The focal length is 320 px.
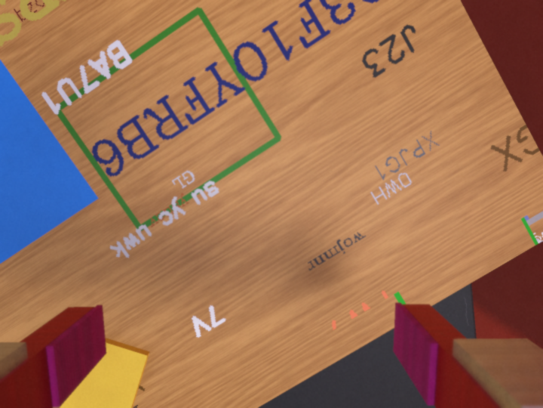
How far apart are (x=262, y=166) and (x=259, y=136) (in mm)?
15

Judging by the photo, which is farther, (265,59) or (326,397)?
(326,397)

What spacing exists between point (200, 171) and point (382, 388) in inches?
5.93

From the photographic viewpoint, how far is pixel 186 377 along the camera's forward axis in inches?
6.79

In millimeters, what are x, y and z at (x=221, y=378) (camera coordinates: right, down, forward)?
(-27, 94, 173)

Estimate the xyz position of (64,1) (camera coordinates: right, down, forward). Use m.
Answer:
(-0.096, -0.094, 0.149)

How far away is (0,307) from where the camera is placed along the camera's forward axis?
0.551ft

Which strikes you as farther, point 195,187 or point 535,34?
point 535,34

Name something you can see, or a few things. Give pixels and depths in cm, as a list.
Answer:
- tile (111, 379): 16.9 cm

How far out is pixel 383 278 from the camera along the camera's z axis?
16.5cm

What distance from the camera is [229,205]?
0.161 meters

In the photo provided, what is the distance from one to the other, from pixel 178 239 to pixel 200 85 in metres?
0.076

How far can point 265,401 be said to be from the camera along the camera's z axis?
174mm

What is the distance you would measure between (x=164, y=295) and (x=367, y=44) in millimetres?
159

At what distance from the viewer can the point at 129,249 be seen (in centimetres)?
16.4

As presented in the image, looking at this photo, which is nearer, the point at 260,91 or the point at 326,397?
the point at 260,91

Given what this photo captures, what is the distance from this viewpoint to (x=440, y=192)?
0.524 ft

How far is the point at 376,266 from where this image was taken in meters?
0.165
